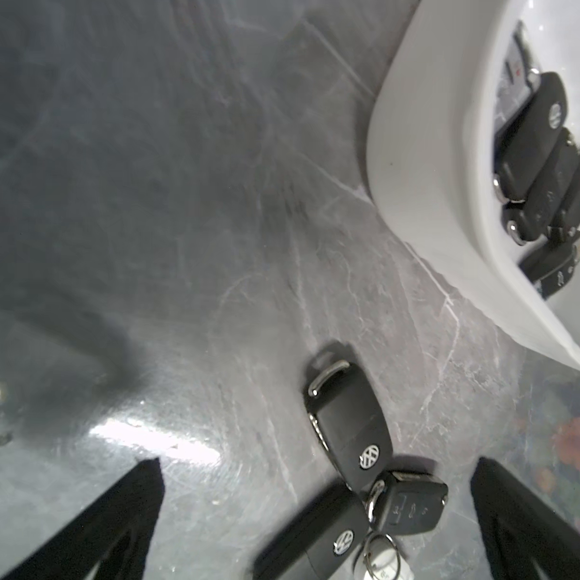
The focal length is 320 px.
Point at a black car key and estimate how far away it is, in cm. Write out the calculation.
Location: (344, 409)
Edge pixels: (320, 439), (381, 410)
Apparent span = √((381 − 320)² + (439 − 410)²) = 68 px
Actual span ≈ 3.4 cm
Depth = focal length × actual span / apparent span = 320 × 3.4 / 68 = 16.0 cm
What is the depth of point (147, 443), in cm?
12.0
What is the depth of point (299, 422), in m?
0.157
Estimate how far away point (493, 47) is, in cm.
8.2
